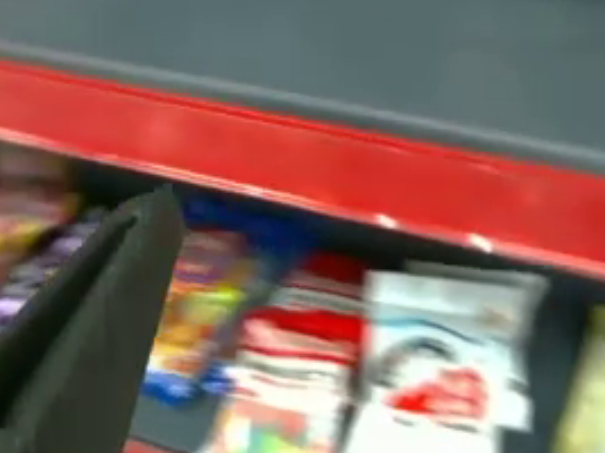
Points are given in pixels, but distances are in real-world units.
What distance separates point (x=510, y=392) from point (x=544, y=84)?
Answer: My estimate is 391 mm.
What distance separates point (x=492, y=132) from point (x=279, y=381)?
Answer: Somewhere around 443 mm.
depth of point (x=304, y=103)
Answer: Depth: 348 mm.
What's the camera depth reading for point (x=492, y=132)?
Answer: Somewhere near 311 mm.
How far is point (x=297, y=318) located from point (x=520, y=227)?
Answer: That's roughly 457 mm.
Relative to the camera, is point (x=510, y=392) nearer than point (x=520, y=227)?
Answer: No
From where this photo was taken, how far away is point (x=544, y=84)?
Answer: Somewhere near 339 mm.
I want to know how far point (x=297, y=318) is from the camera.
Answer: Roughly 746 mm from the viewpoint.
